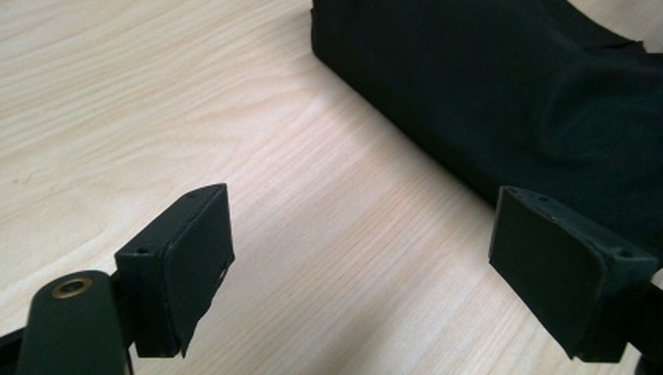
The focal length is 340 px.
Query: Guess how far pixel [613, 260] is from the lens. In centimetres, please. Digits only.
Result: 6
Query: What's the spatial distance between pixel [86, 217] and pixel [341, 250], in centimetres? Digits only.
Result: 11
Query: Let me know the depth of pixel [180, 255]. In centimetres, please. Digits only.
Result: 7
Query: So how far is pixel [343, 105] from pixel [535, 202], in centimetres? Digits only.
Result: 13
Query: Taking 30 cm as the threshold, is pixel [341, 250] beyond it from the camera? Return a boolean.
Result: False
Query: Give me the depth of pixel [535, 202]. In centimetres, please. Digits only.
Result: 8
